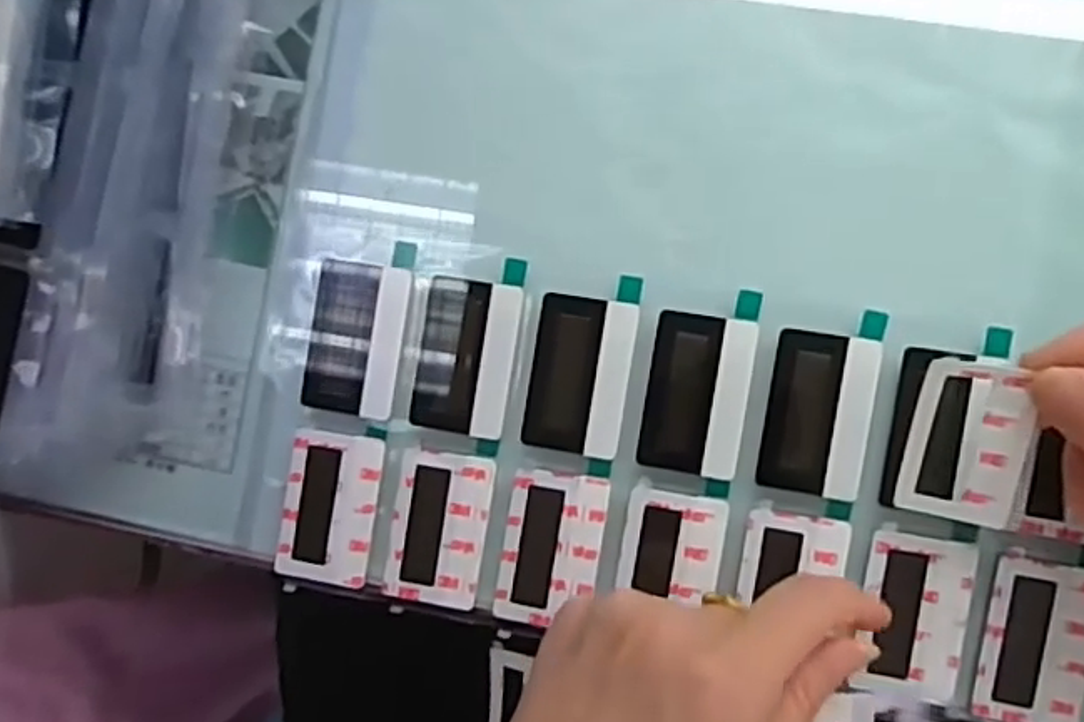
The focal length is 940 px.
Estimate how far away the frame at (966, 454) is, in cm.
29.0
